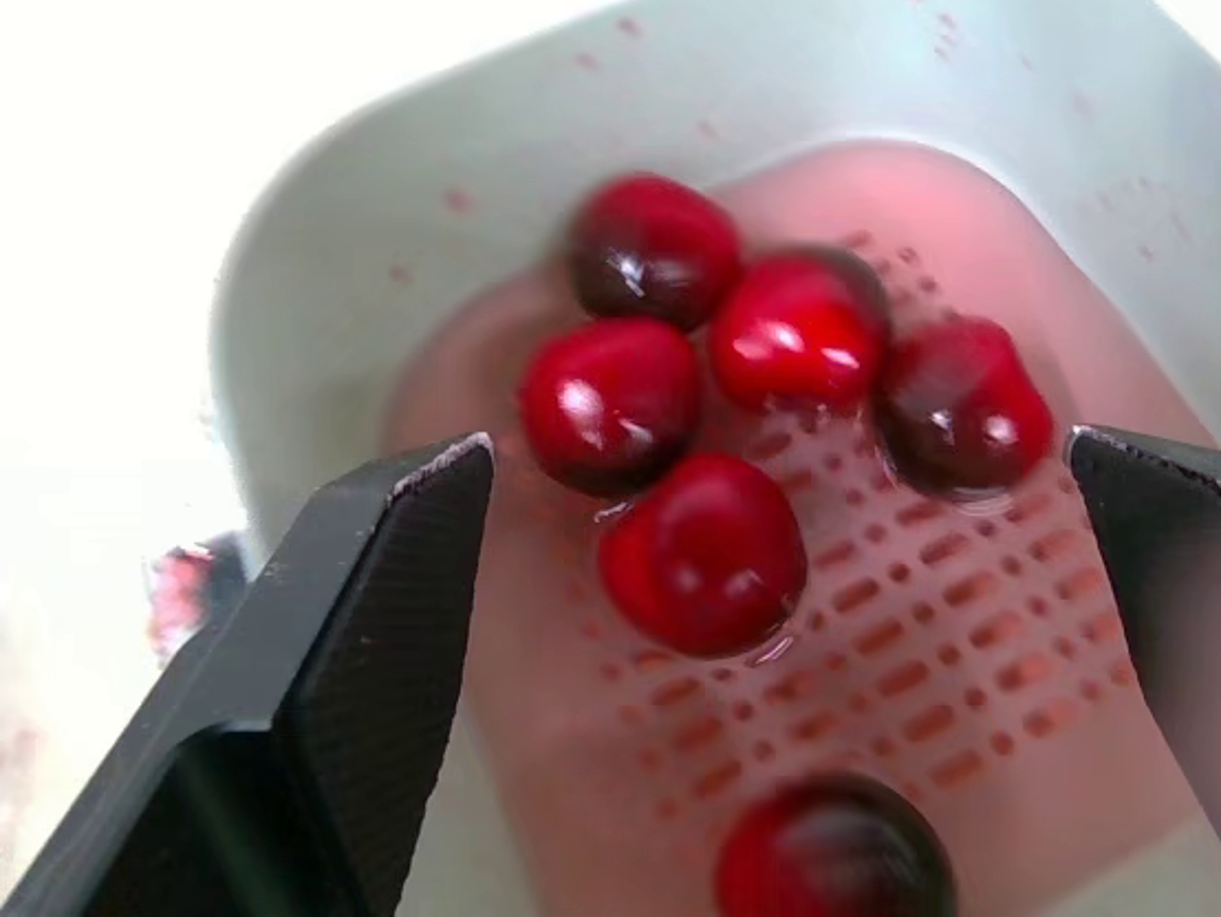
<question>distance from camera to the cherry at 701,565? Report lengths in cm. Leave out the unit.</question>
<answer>12.3</answer>
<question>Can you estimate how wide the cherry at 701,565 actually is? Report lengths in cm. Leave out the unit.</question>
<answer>2.9</answer>
